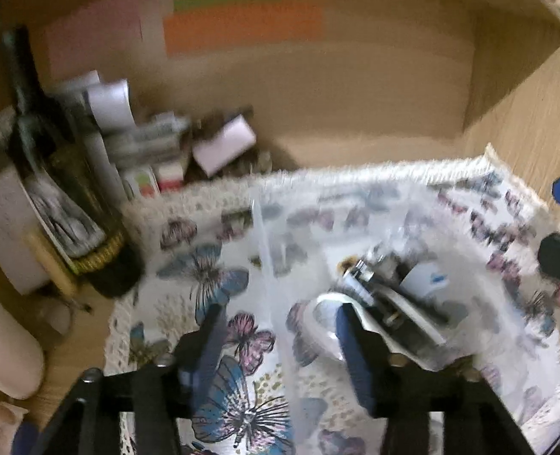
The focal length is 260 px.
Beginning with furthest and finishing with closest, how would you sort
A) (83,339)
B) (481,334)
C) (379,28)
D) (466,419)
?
(379,28)
(83,339)
(481,334)
(466,419)

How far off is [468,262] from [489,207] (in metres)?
0.155

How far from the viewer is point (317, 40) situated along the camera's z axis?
292 millimetres

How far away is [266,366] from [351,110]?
0.368 metres

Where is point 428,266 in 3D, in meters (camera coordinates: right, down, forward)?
(0.125, 0.031, 0.193)

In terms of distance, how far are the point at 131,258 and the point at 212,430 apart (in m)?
0.187

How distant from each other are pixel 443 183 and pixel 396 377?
0.391 metres

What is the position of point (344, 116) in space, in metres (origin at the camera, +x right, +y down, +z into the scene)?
(0.101, -0.175, 0.375)

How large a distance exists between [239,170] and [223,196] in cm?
4.0

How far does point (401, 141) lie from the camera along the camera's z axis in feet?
1.372

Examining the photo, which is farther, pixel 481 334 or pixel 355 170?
pixel 355 170

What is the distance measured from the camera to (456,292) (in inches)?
8.34

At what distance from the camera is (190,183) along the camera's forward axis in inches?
11.21

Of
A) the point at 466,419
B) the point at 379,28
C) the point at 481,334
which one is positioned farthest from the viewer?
the point at 379,28

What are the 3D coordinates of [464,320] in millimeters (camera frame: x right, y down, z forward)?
(170, 82, 185)

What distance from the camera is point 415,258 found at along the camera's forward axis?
0.251 m

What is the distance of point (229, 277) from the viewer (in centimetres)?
24.3

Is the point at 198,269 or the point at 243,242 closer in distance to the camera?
the point at 198,269

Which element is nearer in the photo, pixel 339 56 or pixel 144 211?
pixel 144 211

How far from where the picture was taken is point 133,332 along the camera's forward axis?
0.199 metres

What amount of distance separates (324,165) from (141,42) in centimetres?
33.8

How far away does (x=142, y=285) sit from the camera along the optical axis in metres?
0.238

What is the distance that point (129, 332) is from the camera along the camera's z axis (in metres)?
0.200
